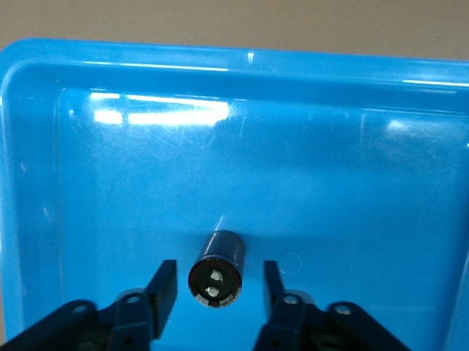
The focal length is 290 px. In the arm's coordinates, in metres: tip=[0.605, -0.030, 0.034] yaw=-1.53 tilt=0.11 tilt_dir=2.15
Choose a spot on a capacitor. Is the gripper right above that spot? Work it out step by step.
Capacitor: at (215, 274)
Spot straight below the gripper: (219, 285)
Gap right in the image ≈ 0.000 m
Gap up in the image ≈ 0.011 m
Image right, in the arm's axes = (cos(yaw), sin(yaw)) = (cos(-1.53), sin(-1.53)) = (0.041, -0.999)
Image up, in the arm's axes = (-sin(yaw), cos(yaw)) = (0.999, 0.041)
Move = gap right × image right + gap up × image up = 0.000 × (0.041, -0.999) + 0.011 × (0.999, 0.041) = (0.011, 0.000) m
New position = tip + move = (0.605, -0.030) + (0.011, 0.000) = (0.616, -0.030) m
Length of the move = √(0.011² + 0.000²) = 0.011 m
Lined up (within 0.02 m)? 0.011 < 0.02, so yes
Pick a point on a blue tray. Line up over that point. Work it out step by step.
Blue tray: at (139, 149)
Spot straight below the gripper: (219, 285)
Gap right in the image ≈ -0.058 m
Gap up in the image ≈ 0.078 m
Image right, in the arm's axes = (cos(yaw), sin(yaw)) = (cos(-1.53), sin(-1.53)) = (0.041, -0.999)
Image up, in the arm's axes = (-sin(yaw), cos(yaw)) = (0.999, 0.041)
Move = gap right × image right + gap up × image up = -0.058 × (0.041, -0.999) + 0.078 × (0.999, 0.041) = (0.076, 0.061) m
New position = tip + move = (0.605, -0.030) + (0.076, 0.061) = (0.681, 0.031) m
Length of the move = √(0.076² + 0.061²) = 0.097 m
Already lined up (within 0.02 m)? 0.097 ≥ 0.02, so no
